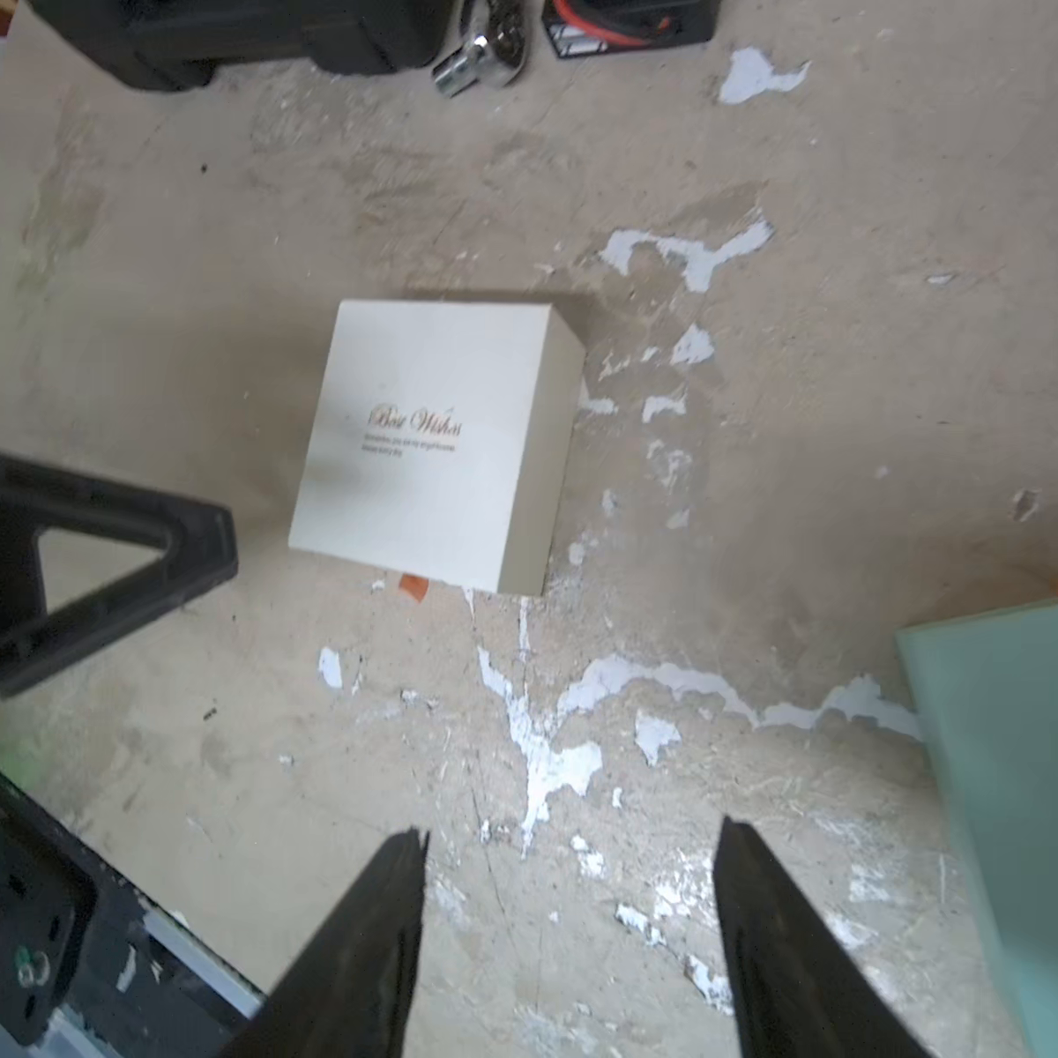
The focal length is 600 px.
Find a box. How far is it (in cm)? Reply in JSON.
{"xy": [443, 424], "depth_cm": 20.6}
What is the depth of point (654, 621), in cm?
20.7
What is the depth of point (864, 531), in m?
0.187
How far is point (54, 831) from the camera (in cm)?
30.5
